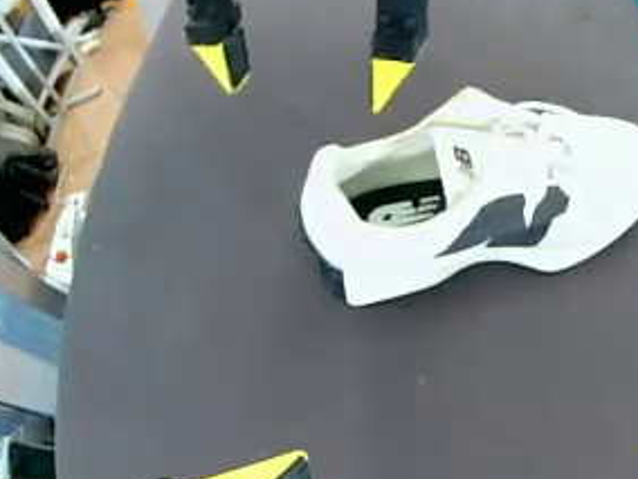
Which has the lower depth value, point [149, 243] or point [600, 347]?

point [600, 347]

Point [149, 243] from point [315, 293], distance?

17.9 centimetres

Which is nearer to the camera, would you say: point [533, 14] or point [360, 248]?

point [360, 248]

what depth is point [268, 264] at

39.2 centimetres

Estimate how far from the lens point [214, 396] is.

35.5 centimetres

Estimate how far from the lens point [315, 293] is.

37.1 centimetres

